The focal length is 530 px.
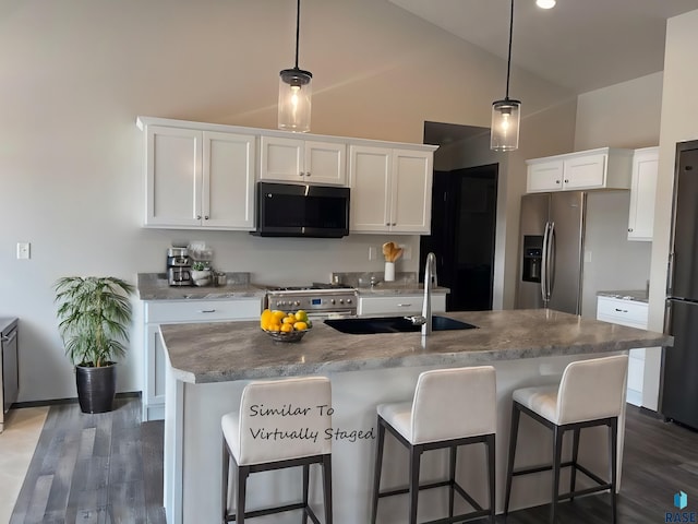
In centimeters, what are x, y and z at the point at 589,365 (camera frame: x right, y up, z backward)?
(104, -45, -230)

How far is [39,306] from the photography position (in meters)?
3.98

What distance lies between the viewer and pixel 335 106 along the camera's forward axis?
15.6 feet

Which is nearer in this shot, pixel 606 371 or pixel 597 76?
pixel 606 371

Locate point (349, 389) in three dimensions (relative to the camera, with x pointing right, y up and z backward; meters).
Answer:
(0.00, -0.56, -2.33)

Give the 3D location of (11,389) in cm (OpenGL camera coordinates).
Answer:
(-232, -87, -365)

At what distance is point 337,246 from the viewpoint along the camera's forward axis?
488 cm

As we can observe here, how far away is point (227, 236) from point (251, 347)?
241 centimetres

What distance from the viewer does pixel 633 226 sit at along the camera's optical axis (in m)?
4.67

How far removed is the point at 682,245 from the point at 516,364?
6.73ft

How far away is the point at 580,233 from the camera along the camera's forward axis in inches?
193

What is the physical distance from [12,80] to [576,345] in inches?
161

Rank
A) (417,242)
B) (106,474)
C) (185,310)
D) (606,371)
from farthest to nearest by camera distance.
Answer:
(417,242) → (185,310) → (106,474) → (606,371)

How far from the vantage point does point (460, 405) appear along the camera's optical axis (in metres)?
2.10

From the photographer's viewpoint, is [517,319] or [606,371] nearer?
[606,371]

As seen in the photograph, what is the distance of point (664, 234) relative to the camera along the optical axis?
3955 mm

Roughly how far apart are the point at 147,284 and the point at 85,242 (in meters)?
0.55

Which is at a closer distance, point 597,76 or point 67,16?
point 67,16

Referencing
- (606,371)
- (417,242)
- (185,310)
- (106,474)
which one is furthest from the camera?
(417,242)

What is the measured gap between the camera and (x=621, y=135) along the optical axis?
524cm

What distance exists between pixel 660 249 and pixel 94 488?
4067mm

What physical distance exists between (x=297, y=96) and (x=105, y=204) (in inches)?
88.7

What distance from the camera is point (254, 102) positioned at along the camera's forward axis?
177 inches
